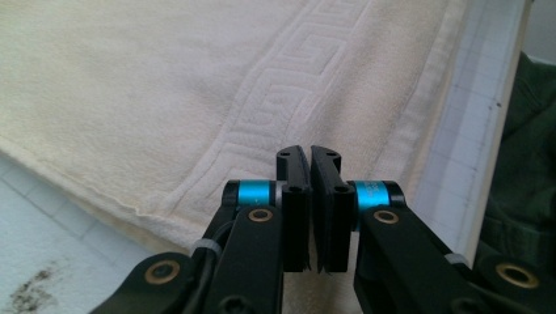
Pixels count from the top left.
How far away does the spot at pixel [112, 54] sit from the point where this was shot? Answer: Roughly 21.7 centimeters.
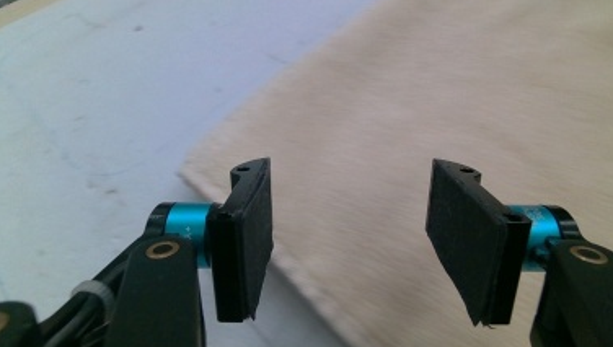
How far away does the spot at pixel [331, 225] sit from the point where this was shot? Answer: Roughly 16.3 centimeters.
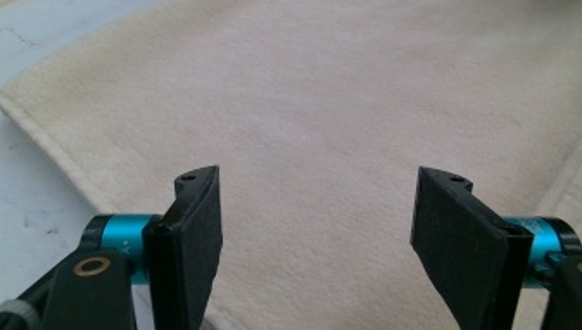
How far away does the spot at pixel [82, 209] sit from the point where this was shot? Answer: Roughly 18.0 centimeters.
